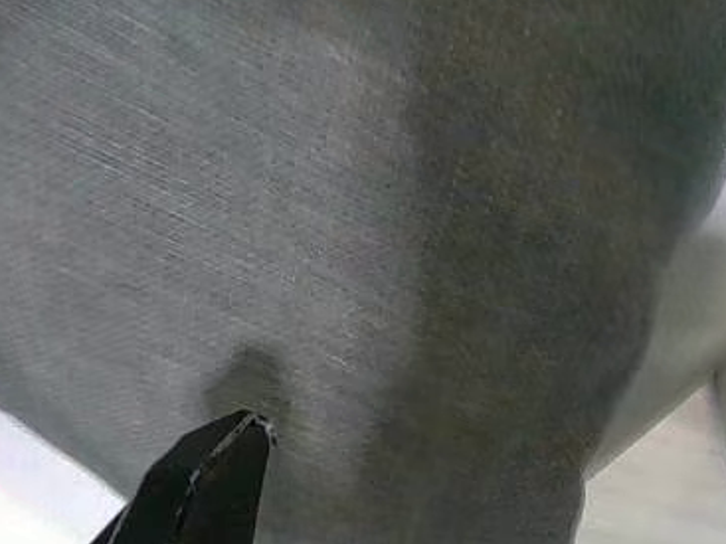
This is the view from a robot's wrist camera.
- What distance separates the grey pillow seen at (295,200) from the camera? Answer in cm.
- Estimated at 14.2 cm.
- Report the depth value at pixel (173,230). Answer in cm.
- Maybe 14.9 cm.
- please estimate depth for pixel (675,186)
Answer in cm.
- 15.1 cm or so.
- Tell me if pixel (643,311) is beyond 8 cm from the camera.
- Yes.
